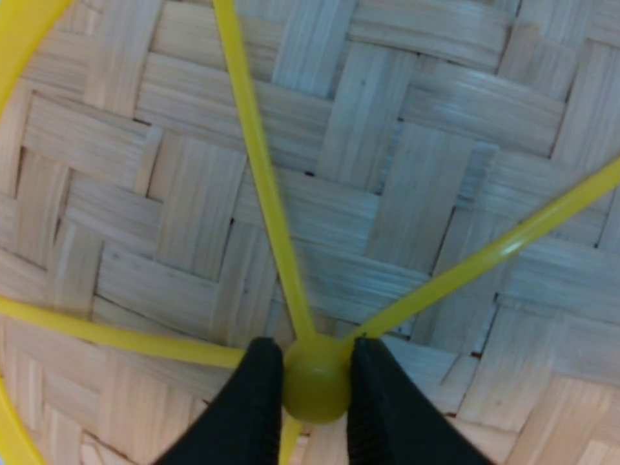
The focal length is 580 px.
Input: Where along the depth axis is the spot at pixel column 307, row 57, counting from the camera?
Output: I'd say 11.8 cm.
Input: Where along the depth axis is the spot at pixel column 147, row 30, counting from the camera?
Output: I'd say 12.6 cm.
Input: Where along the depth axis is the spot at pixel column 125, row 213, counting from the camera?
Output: I'd say 12.8 cm.
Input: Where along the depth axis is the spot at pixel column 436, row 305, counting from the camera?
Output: I'd say 11.6 cm.
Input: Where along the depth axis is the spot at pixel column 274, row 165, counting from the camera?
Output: I'd say 12.0 cm.
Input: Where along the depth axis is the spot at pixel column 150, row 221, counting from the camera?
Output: I'd say 12.7 cm.
